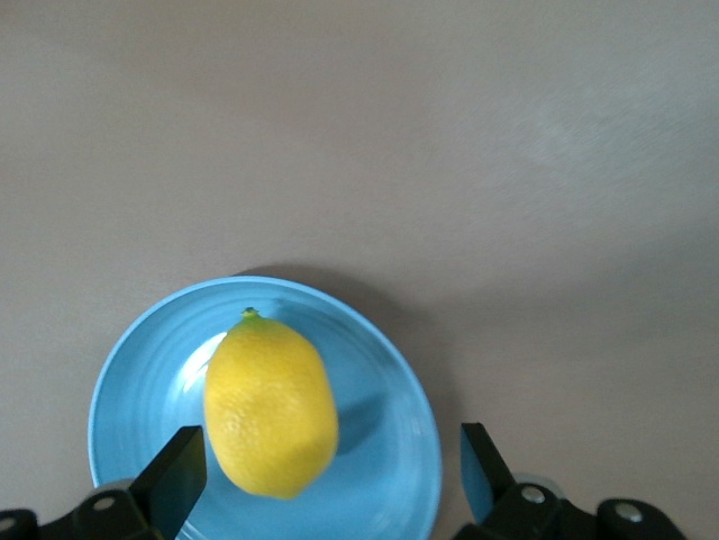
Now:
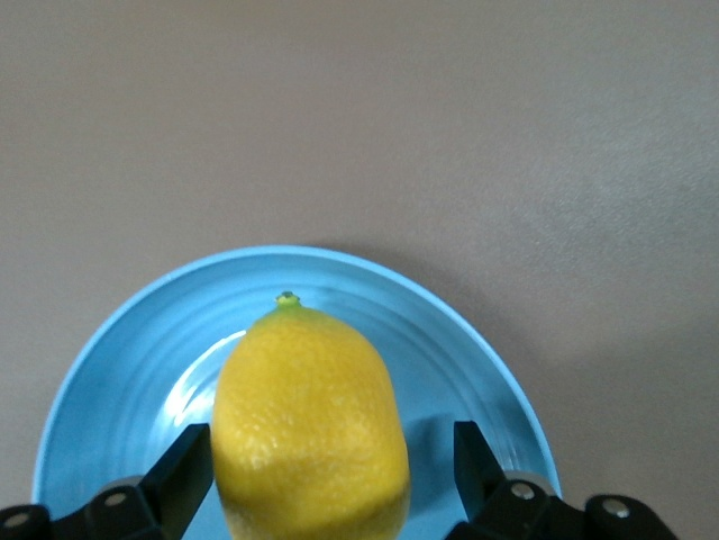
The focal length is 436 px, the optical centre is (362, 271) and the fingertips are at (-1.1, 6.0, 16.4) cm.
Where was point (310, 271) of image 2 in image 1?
[266, 289]
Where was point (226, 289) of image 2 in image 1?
[209, 305]
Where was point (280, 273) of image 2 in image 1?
[245, 291]
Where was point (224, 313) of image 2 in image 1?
[209, 321]
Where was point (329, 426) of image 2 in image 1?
[275, 401]
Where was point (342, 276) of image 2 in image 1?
[290, 291]
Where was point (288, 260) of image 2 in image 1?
[250, 283]
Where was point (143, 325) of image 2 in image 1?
[153, 329]
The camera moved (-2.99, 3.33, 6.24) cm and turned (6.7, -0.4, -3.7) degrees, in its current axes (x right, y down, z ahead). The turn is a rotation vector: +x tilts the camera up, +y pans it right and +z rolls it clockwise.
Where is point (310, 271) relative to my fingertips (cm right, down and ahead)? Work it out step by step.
Match in image 1: (266, 289)
Lens distortion: small
With the camera's turn undone = (266, 289) rotated by (-6.7, 0.4, 3.7) degrees = (266, 334)
Disparity in y = 334 − 271 = 63 px
Pixels from centre = 334 − 271 = 63 px
Depth = (focal length × move down − pixels from centre × move ahead) / disparity = (436 × 3.33 − 63 × 6.24) / 63 = (1451.88 − 393.12) / 63 = 1058.76 / 63 = 16.8 cm
Right of the camera = (x − centre x) × depth / focal length = (310 − 362) × 16.8 / 436 = -2.0 cm
Down from the camera = (y − centre y) × depth / focal length = (271 − 271) × 16.8 / 436 = 0.0 cm
Offset = (right, down, depth) − fingertips = (-2.0, 0.0, 16.8) − (-1.1, 6.0, 16.4) = (-0.9, -6.0, 0.4) cm
Between the fingers? no
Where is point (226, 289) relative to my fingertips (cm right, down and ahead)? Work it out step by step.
Match in image 1: (209, 305)
Lens distortion: small
With the camera's turn undone = (209, 305) rotated by (-6.7, 0.4, 3.7) degrees = (207, 347)
Disparity in y = 347 − 289 = 58 px
Pixels from centre = 347 − 271 = 76 px
Depth = (focal length × move down − pixels from centre × move ahead) / disparity = (436 × 3.33 − 76 × 6.24) / 58 = (1451.88 − 474.24) / 58 = 977.64 / 58 = 16.9 cm
Right of the camera = (x − centre x) × depth / focal length = (226 − 362) × 16.9 / 436 = -5.3 cm
Down from the camera = (y − centre y) × depth / focal length = (289 − 271) × 16.9 / 436 = 0.7 cm
Offset = (right, down, depth) − fingertips = (-5.3, 0.7, 16.9) − (-1.1, 6.0, 16.4) = (-4.2, -5.3, 0.5) cm
Between the fingers? no
